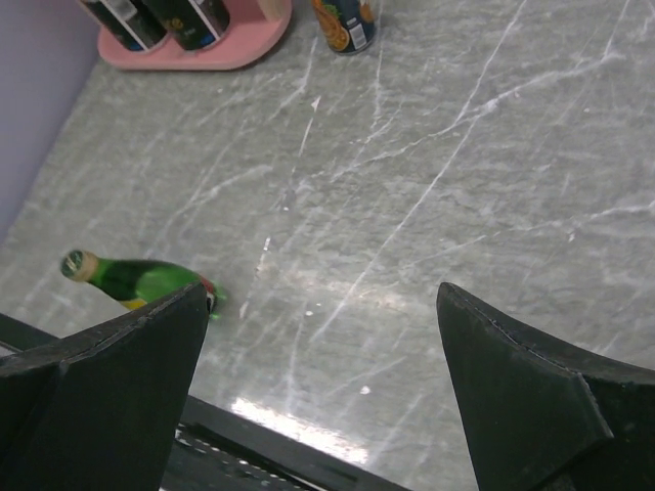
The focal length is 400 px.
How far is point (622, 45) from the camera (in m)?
0.457
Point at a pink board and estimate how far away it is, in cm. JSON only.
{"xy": [251, 35], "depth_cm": 61.6}
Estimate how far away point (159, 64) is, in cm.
67.3
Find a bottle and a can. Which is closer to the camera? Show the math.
Bottle: pixel (135, 281), depth: about 40.3 cm
Can: pixel (346, 20), depth: about 52.3 cm
Compare the depths: 40.3 < 52.3
Closer to the camera: bottle
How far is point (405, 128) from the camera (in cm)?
51.0
